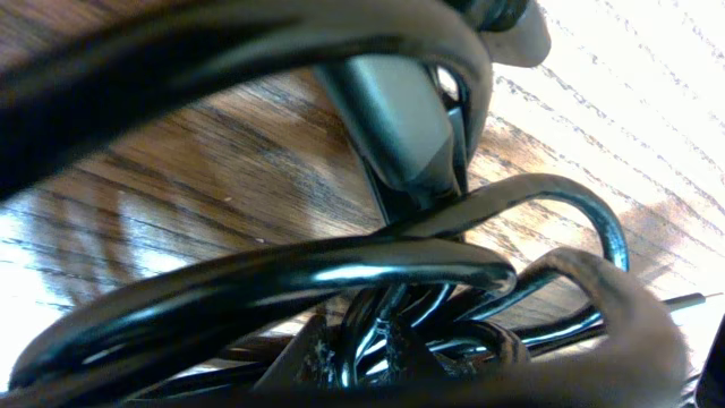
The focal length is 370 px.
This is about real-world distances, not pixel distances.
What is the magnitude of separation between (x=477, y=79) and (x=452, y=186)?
0.020 meters

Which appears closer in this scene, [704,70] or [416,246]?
[416,246]

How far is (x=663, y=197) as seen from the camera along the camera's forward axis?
12.0 centimetres

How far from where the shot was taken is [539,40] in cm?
7.0

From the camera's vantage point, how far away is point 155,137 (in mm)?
58

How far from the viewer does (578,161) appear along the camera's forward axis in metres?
0.095

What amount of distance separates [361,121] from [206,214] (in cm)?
3.6

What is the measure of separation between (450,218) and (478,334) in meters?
0.051

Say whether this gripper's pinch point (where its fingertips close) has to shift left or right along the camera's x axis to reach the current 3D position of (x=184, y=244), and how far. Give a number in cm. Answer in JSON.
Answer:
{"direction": "left", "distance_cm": 3.4}

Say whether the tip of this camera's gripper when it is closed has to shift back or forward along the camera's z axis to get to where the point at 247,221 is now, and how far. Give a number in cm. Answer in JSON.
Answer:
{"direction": "back", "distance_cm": 2.2}

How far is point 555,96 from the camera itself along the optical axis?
0.262 feet

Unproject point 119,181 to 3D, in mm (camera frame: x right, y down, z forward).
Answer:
(-41, -4, 61)

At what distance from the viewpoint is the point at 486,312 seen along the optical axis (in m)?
0.105

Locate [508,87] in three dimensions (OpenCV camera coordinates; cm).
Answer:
(2.9, -2.4, 7.4)

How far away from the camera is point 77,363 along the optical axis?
61 millimetres

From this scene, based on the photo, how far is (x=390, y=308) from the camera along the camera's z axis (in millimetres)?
92

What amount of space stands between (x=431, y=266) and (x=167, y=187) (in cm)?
4.7

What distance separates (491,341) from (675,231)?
94mm

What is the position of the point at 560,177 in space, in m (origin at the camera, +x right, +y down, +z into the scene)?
(0.047, -0.007, 0.087)

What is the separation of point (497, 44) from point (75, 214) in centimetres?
8.0

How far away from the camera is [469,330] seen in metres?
0.104

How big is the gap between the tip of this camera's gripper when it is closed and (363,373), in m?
0.013

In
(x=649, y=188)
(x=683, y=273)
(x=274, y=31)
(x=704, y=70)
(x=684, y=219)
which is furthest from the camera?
(x=683, y=273)

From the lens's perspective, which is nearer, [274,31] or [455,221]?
[274,31]

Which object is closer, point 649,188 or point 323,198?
point 323,198

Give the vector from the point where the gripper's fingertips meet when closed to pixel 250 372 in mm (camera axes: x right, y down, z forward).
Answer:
(-29, 11, 2)

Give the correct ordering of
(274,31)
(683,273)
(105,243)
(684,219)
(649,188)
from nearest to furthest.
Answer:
(274,31), (105,243), (649,188), (684,219), (683,273)
